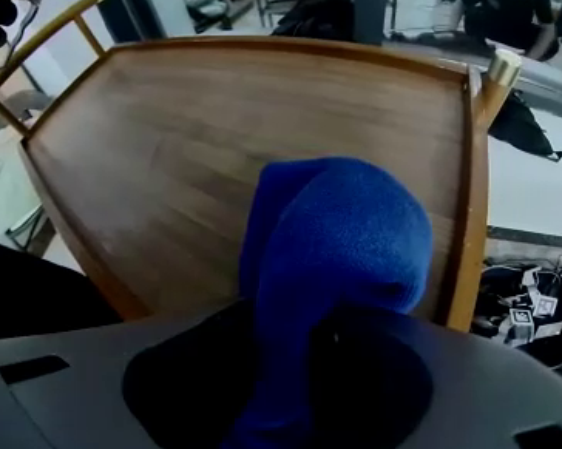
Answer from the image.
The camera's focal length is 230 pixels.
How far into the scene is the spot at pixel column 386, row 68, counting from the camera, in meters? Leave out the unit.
0.178
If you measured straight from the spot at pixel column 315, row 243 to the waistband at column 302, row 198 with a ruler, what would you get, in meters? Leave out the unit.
Not in view.
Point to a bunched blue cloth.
column 334, row 236
